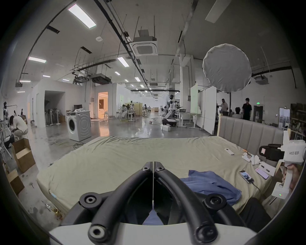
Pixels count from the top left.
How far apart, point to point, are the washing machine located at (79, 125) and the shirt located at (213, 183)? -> around 2.87m
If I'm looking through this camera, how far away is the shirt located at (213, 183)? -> around 0.39m
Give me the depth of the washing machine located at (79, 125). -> around 1.97m
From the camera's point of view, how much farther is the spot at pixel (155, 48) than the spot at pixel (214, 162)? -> around 2.08m
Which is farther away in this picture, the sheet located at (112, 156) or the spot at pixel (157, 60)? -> the spot at pixel (157, 60)
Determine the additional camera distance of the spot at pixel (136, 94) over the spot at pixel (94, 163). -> around 6.96m
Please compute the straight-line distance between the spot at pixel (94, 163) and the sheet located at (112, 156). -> around 0.19m
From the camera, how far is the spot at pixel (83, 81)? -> around 5.49m
